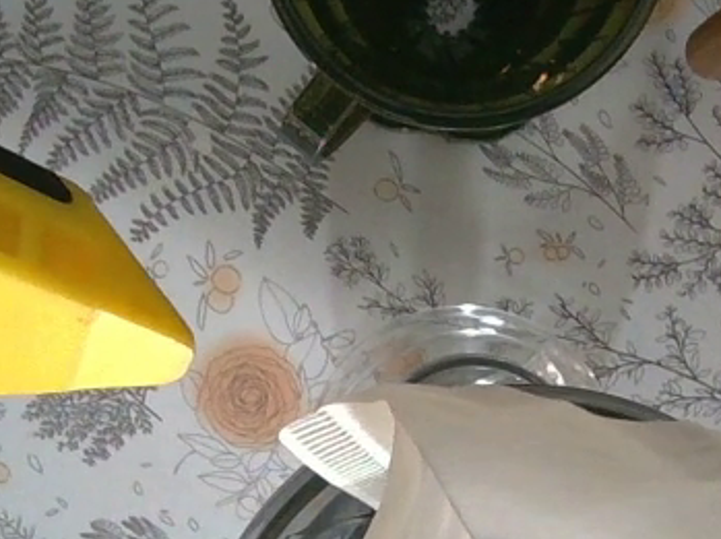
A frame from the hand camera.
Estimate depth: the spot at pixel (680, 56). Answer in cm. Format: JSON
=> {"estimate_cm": 28.3}
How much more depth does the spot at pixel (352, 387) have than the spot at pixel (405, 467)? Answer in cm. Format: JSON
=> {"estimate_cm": 18.4}
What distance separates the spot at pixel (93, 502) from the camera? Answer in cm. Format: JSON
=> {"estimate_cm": 30.5}
